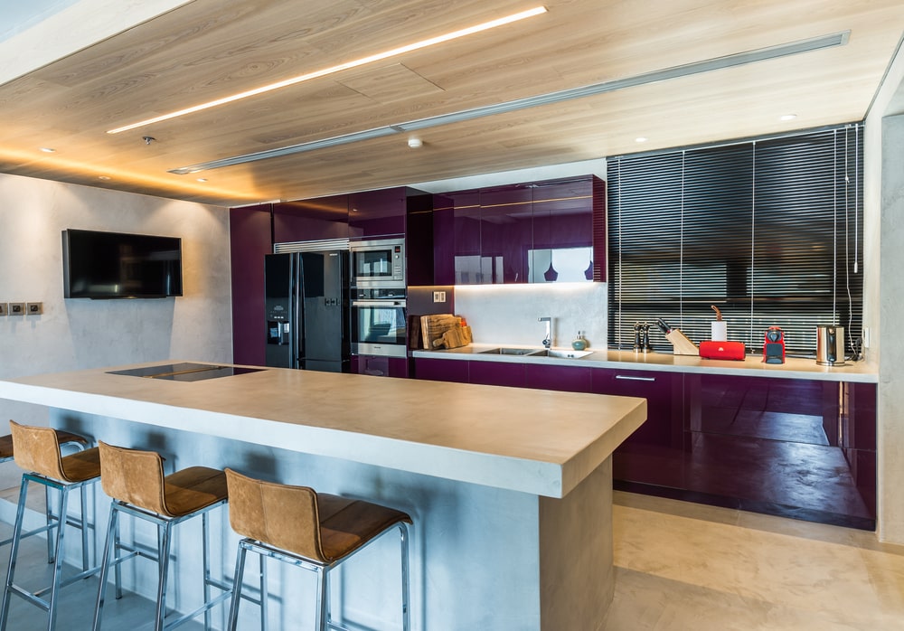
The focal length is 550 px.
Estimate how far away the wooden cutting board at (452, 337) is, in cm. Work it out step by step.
Edges: (432, 343), (471, 334)
True span ≈ 35.0 cm
Apparent span = √((471 − 432)² + (343 − 334)²) = 40 px
Distance = focal length × true span / apparent span = 550 × 35.0 / 40 = 481.2 cm
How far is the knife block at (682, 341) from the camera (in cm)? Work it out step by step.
Edges: (669, 330), (697, 356)
True span ≈ 26.6 cm
Apparent span = √((697 − 669)² + (356 − 330)²) = 38 px
Distance = focal length × true span / apparent span = 550 × 26.6 / 38 = 385.0 cm
